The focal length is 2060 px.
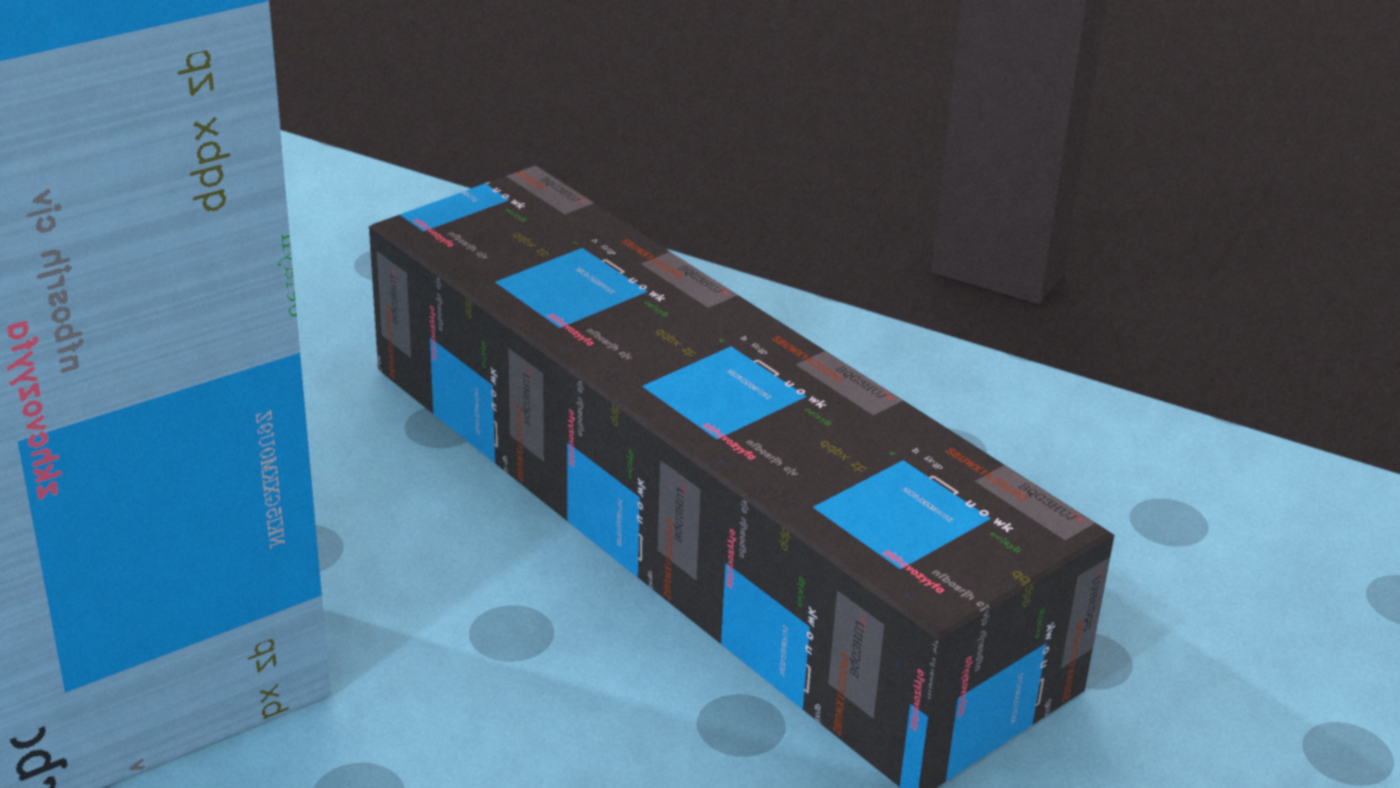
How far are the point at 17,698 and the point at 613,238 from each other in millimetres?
170

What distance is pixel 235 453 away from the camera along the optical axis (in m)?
0.35

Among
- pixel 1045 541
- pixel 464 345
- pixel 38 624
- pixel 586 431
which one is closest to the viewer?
pixel 38 624

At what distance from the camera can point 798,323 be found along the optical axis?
509 millimetres

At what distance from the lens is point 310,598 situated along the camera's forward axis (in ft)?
1.24

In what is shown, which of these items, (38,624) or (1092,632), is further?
(1092,632)

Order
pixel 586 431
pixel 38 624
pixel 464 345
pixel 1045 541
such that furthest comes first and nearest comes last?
1. pixel 464 345
2. pixel 586 431
3. pixel 1045 541
4. pixel 38 624

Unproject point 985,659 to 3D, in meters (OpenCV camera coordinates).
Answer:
(0.051, 0.048, 0.368)

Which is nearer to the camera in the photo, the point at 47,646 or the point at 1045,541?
the point at 47,646

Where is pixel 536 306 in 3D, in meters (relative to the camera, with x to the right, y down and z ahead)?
(-0.035, -0.019, 0.435)

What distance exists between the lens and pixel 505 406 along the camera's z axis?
0.44 metres

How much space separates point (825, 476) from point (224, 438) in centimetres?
11.3

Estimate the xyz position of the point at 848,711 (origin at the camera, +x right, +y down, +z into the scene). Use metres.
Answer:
(0.028, 0.059, 0.382)

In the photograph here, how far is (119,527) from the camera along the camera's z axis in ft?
1.13

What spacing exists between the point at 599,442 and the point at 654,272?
4.9cm

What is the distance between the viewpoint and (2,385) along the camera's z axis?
1.045 ft

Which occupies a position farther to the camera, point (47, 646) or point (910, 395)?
point (910, 395)

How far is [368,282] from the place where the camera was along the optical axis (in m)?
0.52

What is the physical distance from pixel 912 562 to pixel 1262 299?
1931mm

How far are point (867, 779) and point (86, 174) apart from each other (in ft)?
0.58

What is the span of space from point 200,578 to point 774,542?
0.10 m

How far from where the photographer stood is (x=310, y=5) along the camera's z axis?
8.996 feet

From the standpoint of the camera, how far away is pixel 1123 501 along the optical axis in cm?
45.4
